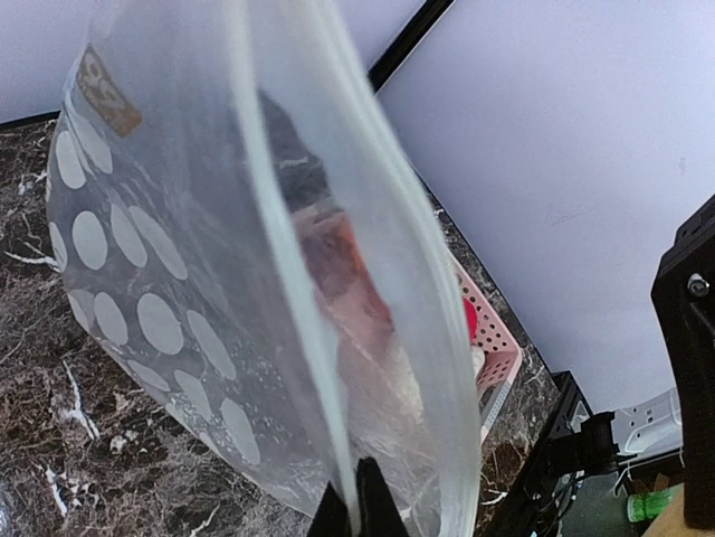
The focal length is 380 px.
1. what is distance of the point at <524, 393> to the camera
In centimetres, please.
56 centimetres
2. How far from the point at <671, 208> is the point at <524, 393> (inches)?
16 inches
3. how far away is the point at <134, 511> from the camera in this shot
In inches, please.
9 inches
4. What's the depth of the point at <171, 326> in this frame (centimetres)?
16 centimetres
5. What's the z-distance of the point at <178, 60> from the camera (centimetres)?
11 centimetres
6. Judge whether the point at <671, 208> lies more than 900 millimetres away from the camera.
Nope
